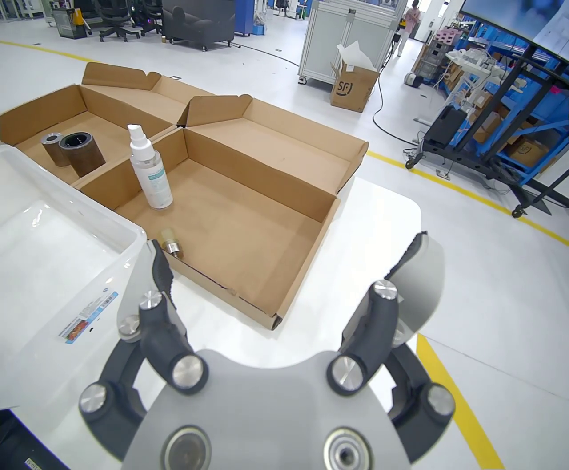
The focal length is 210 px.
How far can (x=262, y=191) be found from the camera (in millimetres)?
414

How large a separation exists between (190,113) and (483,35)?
4961 millimetres

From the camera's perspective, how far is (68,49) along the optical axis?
2.461 metres

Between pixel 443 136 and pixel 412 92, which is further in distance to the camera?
pixel 412 92

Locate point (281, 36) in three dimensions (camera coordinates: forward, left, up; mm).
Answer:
(4237, -100, 4008)

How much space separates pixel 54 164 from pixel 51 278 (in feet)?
0.826

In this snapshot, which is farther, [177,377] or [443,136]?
[443,136]

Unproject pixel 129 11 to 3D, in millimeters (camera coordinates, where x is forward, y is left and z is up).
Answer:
(2879, 2224, 3277)

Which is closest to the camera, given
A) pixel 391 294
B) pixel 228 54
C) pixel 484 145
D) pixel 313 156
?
pixel 391 294

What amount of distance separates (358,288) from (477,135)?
101.30 inches

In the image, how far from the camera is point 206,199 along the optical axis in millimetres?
389

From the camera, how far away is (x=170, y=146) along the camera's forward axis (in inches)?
15.43

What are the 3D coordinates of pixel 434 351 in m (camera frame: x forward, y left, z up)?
(0.895, -0.706, -0.553)

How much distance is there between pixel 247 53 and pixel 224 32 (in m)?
0.446

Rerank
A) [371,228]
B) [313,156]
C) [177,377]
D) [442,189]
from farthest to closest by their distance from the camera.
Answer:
[442,189]
[313,156]
[371,228]
[177,377]

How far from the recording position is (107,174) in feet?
1.015

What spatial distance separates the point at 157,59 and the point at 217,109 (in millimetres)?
3052

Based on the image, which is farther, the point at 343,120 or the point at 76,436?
the point at 343,120

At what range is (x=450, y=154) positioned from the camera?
1742mm

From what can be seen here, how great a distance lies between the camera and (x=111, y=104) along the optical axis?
1.470 ft

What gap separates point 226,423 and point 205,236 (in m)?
0.313

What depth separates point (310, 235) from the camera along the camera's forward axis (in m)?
0.375

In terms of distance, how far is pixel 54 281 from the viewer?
26.9cm
